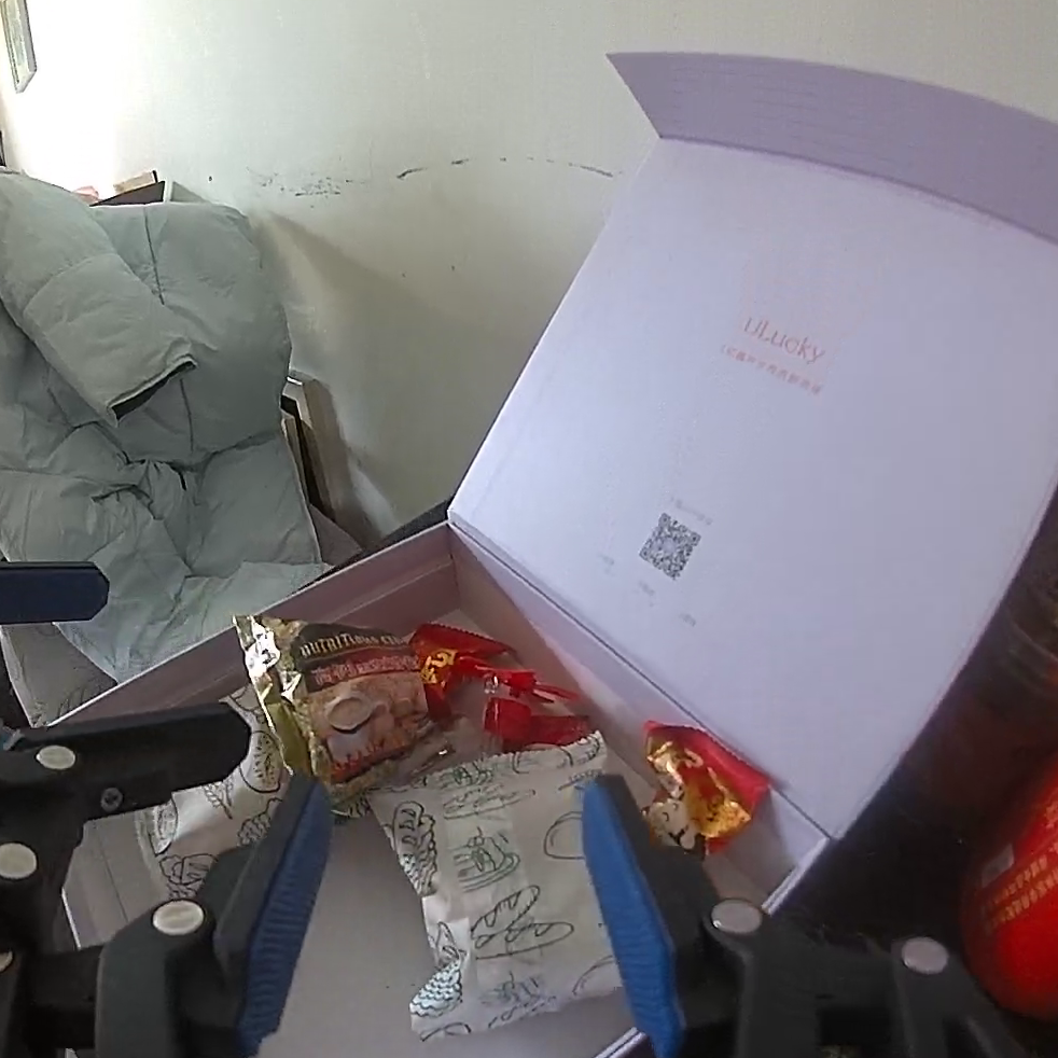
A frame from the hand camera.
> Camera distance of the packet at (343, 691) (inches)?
8.8 in
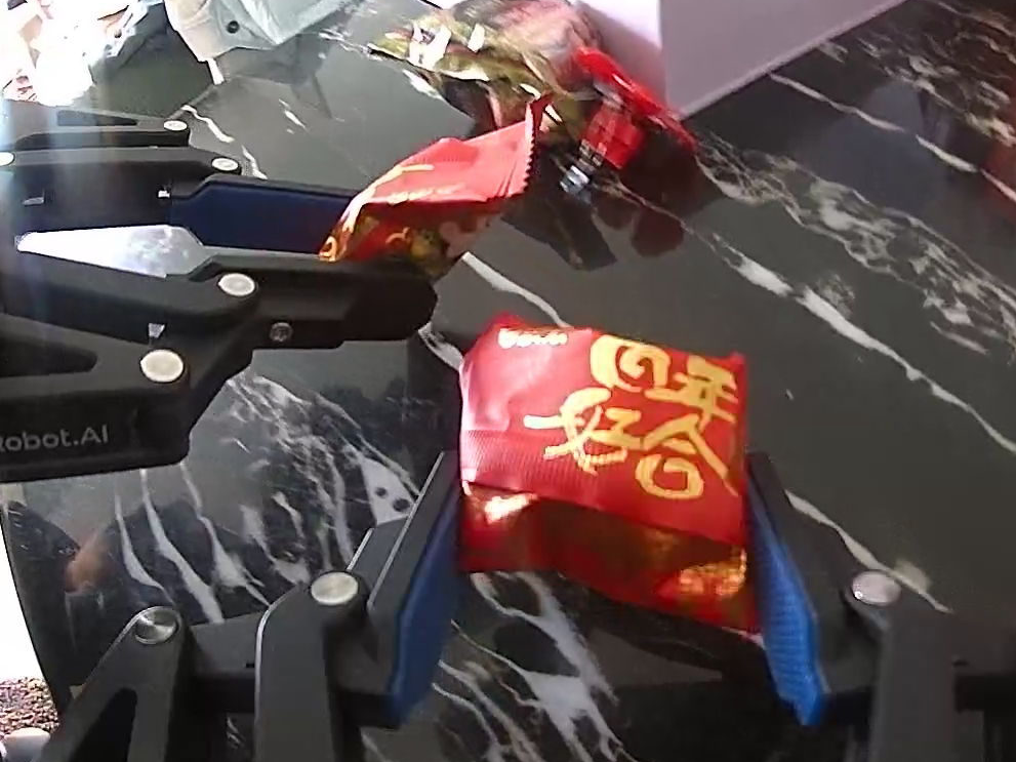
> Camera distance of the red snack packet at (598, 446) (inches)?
3.8 in
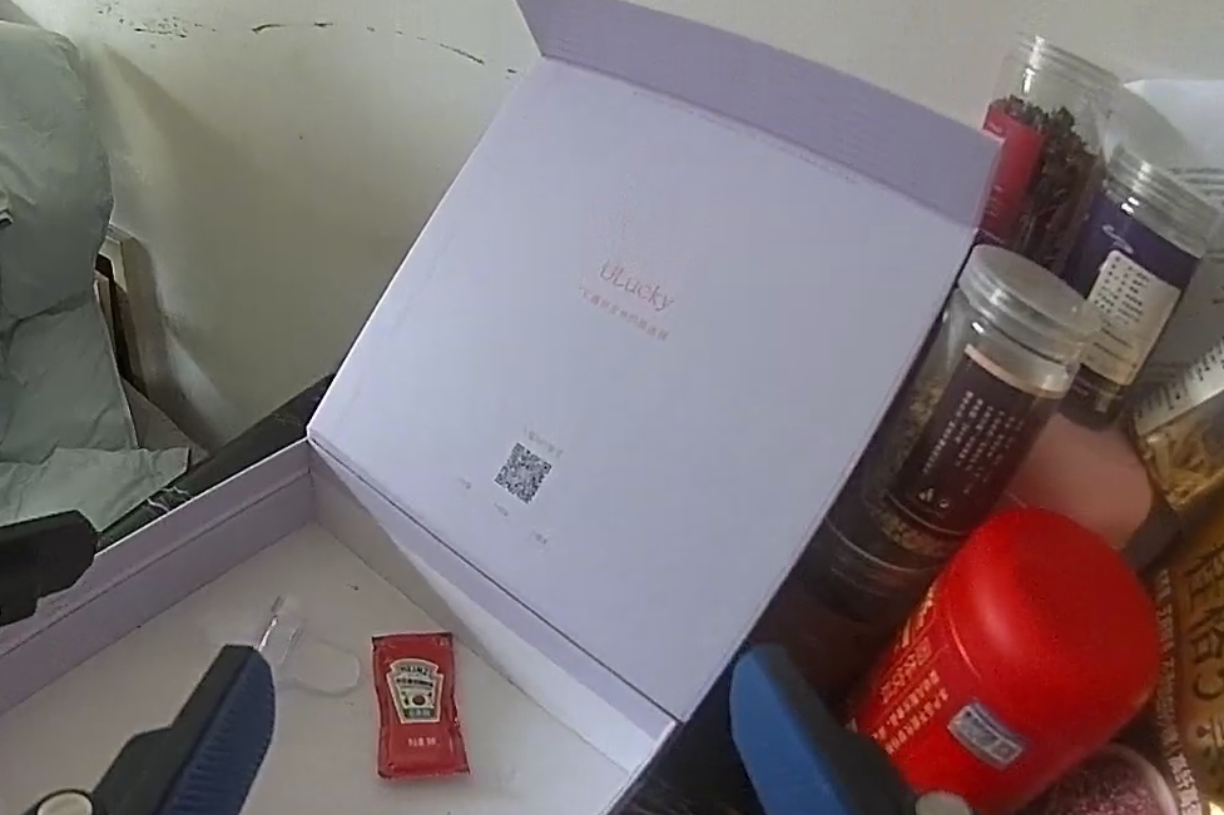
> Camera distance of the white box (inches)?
11.9 in
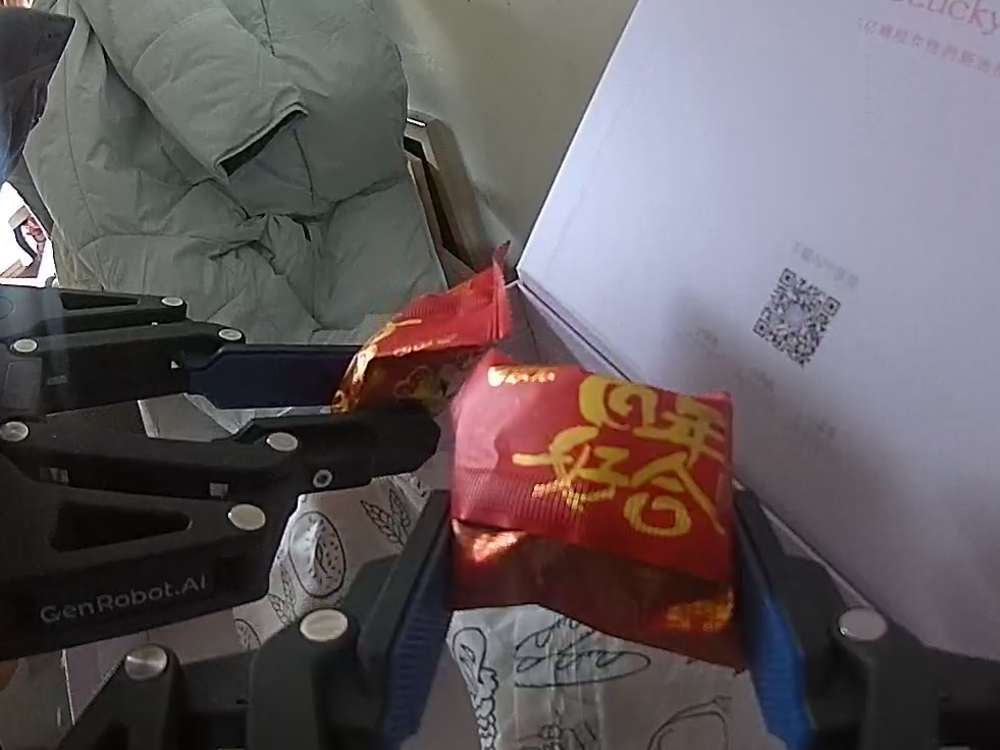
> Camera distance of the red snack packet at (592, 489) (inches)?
3.7 in
